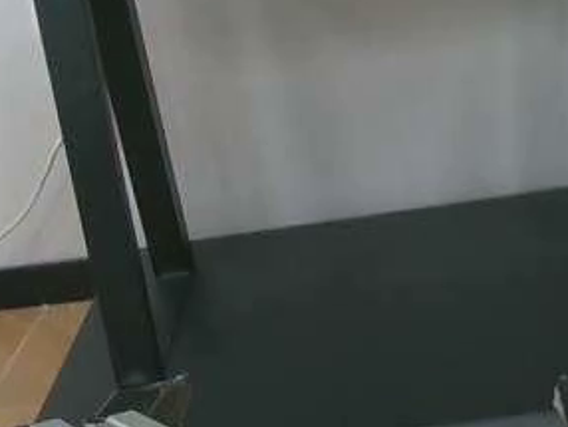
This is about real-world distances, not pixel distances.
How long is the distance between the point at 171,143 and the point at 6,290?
0.318 metres

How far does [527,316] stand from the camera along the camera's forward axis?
707 mm

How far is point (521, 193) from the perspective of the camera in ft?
3.227

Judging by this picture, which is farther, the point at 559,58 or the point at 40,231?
the point at 40,231

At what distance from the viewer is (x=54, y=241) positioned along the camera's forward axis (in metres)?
1.052

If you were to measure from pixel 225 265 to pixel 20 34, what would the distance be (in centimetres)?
36.8

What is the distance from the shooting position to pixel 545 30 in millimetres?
902

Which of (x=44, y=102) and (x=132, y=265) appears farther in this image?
(x=44, y=102)

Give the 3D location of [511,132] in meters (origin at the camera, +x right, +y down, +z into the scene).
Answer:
(0.285, -0.102, 0.954)

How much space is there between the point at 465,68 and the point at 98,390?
55.4cm

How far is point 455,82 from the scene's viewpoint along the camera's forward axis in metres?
0.934

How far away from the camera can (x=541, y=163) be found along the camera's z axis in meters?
0.968

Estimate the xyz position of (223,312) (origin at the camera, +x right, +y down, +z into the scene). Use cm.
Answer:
(-6.1, 10.3, 80.8)

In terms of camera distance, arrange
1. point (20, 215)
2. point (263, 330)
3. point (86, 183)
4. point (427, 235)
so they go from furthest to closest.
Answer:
point (20, 215) → point (427, 235) → point (263, 330) → point (86, 183)

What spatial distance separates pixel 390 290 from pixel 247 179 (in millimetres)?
283

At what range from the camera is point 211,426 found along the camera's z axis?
0.645 metres

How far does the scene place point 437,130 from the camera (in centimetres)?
95.8

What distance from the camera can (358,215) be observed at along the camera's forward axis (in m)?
1.011

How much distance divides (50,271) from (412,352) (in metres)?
0.570

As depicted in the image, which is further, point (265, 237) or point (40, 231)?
point (40, 231)

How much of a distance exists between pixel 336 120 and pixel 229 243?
0.659ft

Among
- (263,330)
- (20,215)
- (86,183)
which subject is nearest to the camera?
(86,183)

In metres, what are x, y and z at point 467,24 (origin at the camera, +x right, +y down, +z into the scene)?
(0.218, -0.223, 0.906)
